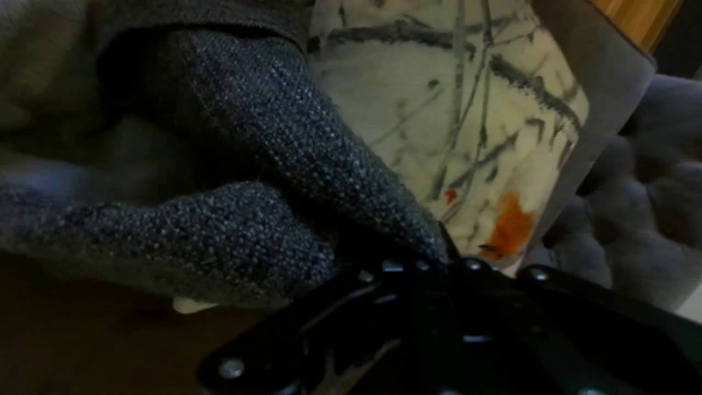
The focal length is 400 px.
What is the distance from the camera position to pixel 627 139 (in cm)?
93.0

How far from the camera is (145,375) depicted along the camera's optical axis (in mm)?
424

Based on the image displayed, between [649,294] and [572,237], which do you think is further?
[572,237]

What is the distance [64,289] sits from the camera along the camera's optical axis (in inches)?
16.97

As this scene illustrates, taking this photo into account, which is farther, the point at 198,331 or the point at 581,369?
the point at 198,331

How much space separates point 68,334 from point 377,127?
1.226 feet

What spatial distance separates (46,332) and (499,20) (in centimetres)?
54.0

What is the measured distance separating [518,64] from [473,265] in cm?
35.2

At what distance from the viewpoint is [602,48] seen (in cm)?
76.3

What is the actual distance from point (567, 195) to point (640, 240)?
172mm

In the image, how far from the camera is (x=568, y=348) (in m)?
0.083

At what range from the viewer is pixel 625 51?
0.808 m

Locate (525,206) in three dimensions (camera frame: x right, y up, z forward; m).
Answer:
(0.199, -0.007, 0.470)

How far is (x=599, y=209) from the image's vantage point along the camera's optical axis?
954 mm

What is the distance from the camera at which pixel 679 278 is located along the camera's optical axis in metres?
0.832

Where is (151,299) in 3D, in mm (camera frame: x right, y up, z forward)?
(-239, -117, 476)

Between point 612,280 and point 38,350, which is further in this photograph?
point 612,280

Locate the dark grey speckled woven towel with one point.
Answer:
(306,136)
